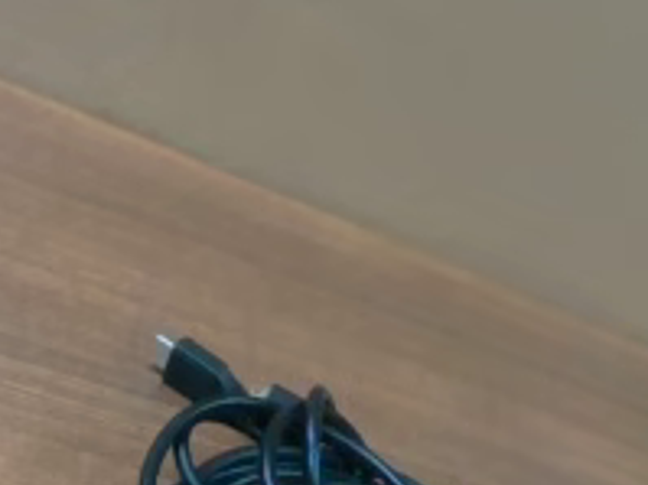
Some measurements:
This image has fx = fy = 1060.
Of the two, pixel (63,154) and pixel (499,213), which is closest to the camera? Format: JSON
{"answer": "pixel (63,154)"}
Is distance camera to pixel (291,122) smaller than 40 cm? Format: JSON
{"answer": false}
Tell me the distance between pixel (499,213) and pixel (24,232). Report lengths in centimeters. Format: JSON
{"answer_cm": 29.2}
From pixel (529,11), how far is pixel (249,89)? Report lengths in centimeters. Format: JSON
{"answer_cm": 16.1}
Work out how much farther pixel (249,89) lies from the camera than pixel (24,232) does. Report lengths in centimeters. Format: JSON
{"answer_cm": 13.9}
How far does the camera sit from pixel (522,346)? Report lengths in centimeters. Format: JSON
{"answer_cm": 58.9}
